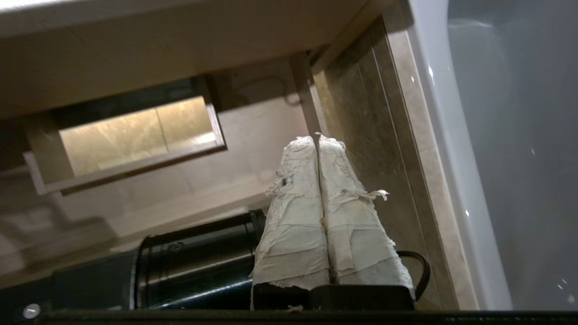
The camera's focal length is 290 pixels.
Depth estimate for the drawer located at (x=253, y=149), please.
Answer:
835 millimetres
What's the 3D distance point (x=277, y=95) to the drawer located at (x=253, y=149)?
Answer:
171 millimetres
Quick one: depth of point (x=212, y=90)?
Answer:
805 millimetres
